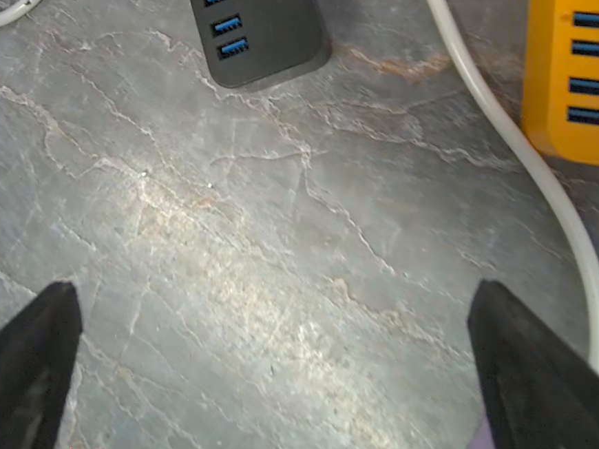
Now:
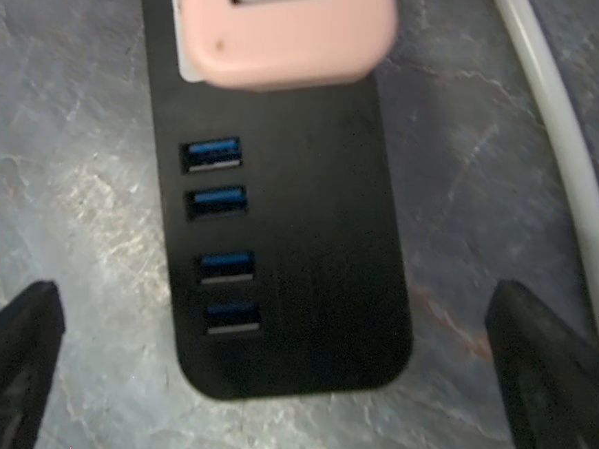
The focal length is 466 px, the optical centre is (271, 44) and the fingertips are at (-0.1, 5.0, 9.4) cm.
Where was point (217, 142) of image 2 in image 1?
out of view
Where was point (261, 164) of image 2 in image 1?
out of view
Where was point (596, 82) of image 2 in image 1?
out of view
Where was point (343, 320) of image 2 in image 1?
[287, 28]
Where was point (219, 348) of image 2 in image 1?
[230, 64]
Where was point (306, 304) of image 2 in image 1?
[268, 30]
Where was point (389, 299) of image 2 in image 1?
[307, 10]
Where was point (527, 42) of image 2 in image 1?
out of view
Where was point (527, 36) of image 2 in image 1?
out of view
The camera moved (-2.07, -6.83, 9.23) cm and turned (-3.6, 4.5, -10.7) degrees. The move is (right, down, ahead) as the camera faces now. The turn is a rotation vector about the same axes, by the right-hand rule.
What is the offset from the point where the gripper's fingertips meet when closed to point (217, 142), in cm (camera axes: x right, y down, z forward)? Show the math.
Match in image 1: out of view, so can't triangulate
Depth ~ 10.1 cm
Right of the camera = (x - centre x) * depth / focal length = (217 - 271) * 10.1 / 466 = -1.2 cm
Down from the camera = (y - centre y) * depth / focal length = (142 - 44) * 10.1 / 466 = 2.1 cm
From the fingertips = (right, down, depth) - fingertips = (-1.2, 2.1, 10.1) - (-0.1, 5.0, 9.4) = (-1.1, -2.9, 0.7) cm
Is that point where the fingertips would close? no
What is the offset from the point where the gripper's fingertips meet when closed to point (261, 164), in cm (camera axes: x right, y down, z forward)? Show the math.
Match in image 1: out of view, so can't triangulate
Depth ~ 9.8 cm
Right of the camera = (x - centre x) * depth / focal length = (261 - 271) * 9.8 / 466 = -0.2 cm
Down from the camera = (y - centre y) * depth / focal length = (164 - 44) * 9.8 / 466 = 2.5 cm
From the fingertips = (right, down, depth) - fingertips = (-0.2, 2.5, 9.8) - (-0.1, 5.0, 9.4) = (-0.1, -2.5, 0.4) cm
Is that point where the fingertips would close? no
